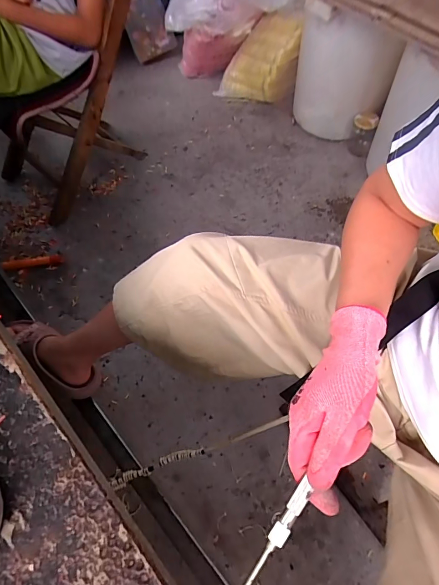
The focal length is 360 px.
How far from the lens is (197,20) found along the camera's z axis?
1205mm

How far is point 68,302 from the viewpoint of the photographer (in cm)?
103.2

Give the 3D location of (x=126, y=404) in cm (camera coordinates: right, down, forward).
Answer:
(-23.2, 27.9, 89.6)

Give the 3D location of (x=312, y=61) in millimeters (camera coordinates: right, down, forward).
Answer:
(299, -746, 1166)

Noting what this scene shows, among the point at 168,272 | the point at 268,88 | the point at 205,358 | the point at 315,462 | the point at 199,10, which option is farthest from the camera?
the point at 268,88

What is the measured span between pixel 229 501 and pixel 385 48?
1.284m

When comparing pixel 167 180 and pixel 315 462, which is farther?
pixel 167 180

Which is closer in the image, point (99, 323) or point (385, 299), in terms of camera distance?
point (385, 299)

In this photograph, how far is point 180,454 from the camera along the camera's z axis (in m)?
0.593

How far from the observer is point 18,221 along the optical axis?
1.169m

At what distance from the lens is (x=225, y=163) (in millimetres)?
1266

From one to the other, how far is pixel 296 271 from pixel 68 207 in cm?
94.5

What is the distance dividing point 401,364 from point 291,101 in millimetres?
1311

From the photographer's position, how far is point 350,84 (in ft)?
3.771

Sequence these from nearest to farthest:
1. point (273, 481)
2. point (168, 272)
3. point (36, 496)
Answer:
point (36, 496) → point (168, 272) → point (273, 481)

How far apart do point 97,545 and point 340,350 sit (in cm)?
26.3

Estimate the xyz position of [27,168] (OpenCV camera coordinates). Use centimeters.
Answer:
(-64.6, -41.7, 121.2)

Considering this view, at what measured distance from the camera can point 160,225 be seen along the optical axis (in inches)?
45.39

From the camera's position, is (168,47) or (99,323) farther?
(168,47)

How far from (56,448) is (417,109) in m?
1.095

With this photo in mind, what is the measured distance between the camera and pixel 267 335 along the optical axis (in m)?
0.490

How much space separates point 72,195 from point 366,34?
3.307 ft

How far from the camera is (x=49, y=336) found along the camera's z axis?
0.738m
